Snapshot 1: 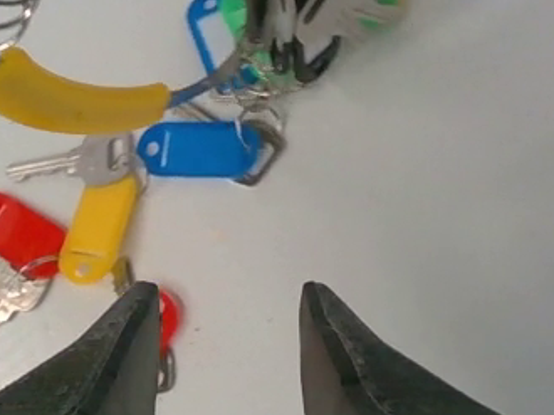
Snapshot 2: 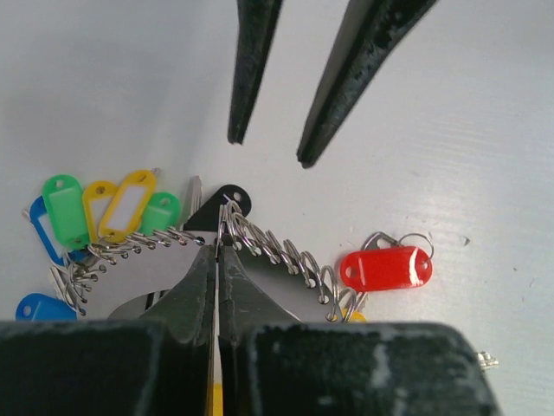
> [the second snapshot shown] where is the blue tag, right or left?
left
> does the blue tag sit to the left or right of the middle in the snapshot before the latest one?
left
